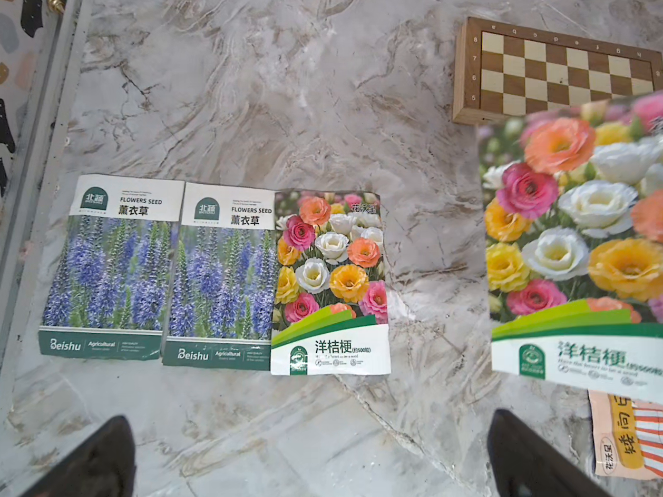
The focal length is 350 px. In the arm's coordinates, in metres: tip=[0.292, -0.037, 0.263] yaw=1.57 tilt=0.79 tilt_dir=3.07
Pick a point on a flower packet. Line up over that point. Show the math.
Flower packet: pixel (330, 284)
Where the gripper would land: (293, 378)
Offset right in the image ≈ 0.035 m
Offset up in the image ≈ 0.083 m
Image right, in the arm's axes = (cos(yaw), sin(yaw)) = (cos(1.57), sin(1.57)) = (0.001, 1.000)
Image up, in the arm's axes = (-sin(yaw), cos(yaw)) = (-1.000, 0.001)
Move = offset right · image right + offset up · image up = 0.035 · (0.001, 1.000) + 0.083 · (-1.000, 0.001) = (-0.083, 0.035) m
New position = tip + move = (0.292, -0.037) + (-0.083, 0.035) = (0.209, -0.002) m
Length of the move = √((-0.083)² + 0.035²) = 0.090 m
Already lined up (within 0.02 m)? 0.090 ≥ 0.02, so no
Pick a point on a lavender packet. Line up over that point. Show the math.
Lavender packet: pixel (112, 272)
Where the gripper would land: (293, 378)
Offset right in the image ≈ -0.179 m
Offset up in the image ≈ 0.091 m
Image right, in the arm's axes = (cos(yaw), sin(yaw)) = (cos(1.57), sin(1.57)) = (0.001, 1.000)
Image up, in the arm's axes = (-sin(yaw), cos(yaw)) = (-1.000, 0.001)
Move = offset right · image right + offset up · image up = -0.179 · (0.001, 1.000) + 0.091 · (-1.000, 0.001) = (-0.091, -0.179) m
New position = tip + move = (0.292, -0.037) + (-0.091, -0.179) = (0.201, -0.216) m
Length of the move = √((-0.091)² + (-0.179)²) = 0.201 m
Already lined up (within 0.02 m)? 0.201 ≥ 0.02, so no
